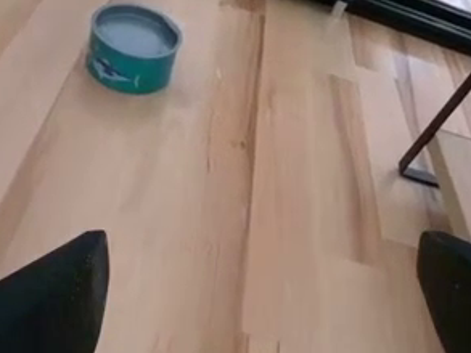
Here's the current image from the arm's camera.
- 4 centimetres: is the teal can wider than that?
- Yes
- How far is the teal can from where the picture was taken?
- 36.9 centimetres or so.
